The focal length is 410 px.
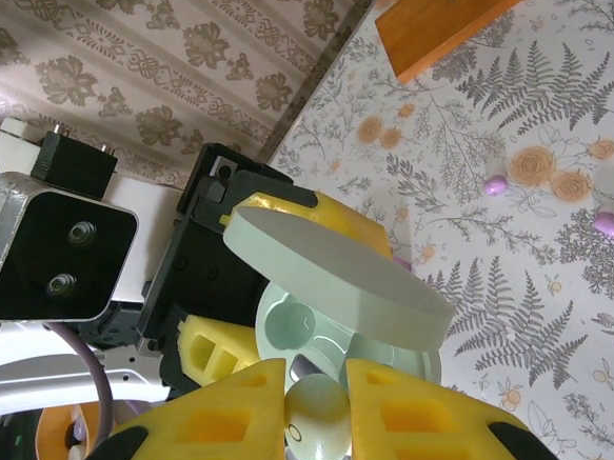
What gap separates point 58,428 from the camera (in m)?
0.82

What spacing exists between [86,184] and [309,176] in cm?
47.3

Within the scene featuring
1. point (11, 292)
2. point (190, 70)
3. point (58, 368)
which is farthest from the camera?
point (190, 70)

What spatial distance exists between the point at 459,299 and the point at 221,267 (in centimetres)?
30.0

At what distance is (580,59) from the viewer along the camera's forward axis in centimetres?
38.2

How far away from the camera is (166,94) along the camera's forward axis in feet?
2.02

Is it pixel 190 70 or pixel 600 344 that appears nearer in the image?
pixel 600 344

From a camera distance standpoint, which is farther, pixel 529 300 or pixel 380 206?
pixel 380 206

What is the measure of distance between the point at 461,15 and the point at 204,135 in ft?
1.38

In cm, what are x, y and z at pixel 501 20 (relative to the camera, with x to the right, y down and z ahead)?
(22.0, -23.6, 45.2)

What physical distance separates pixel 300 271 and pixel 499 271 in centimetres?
35.4

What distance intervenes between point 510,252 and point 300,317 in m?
0.32

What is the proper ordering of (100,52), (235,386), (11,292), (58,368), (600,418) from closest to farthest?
1. (235,386)
2. (11,292)
3. (600,418)
4. (58,368)
5. (100,52)

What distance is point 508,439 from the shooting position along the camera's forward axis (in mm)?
59

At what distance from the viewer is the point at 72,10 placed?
50.5 cm

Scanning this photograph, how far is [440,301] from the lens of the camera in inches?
3.46

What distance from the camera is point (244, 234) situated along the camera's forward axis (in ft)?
0.30

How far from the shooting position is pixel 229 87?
65.7cm

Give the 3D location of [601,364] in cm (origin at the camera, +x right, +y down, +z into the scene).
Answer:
(22.6, 10.3, 31.1)

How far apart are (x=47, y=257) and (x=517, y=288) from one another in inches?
14.35

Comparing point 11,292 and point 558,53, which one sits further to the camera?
point 558,53

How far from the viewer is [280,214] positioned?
10.5 cm

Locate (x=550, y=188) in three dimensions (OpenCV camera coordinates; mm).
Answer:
(223, -38, 370)
